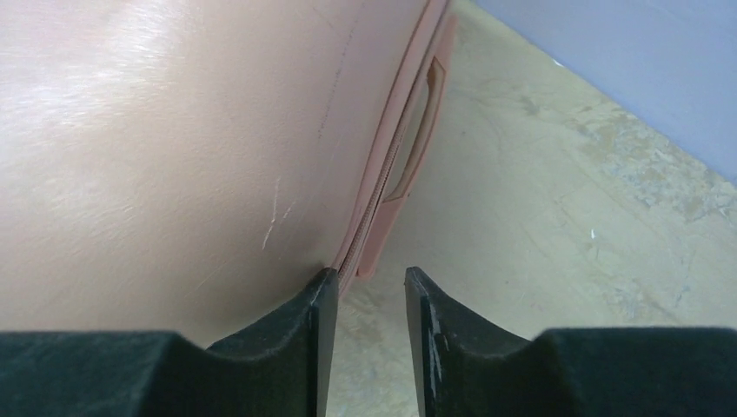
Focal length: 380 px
more remote of the point at column 421, row 281 and the point at column 468, row 135 = The point at column 468, row 135.
farther one between the point at column 699, row 176 and the point at column 452, row 254 = The point at column 699, row 176.
distance from camera to the point at column 688, row 246 = 33.7 centimetres.
dist the point at column 401, row 235 to the point at column 468, row 135 = 11.8 centimetres.
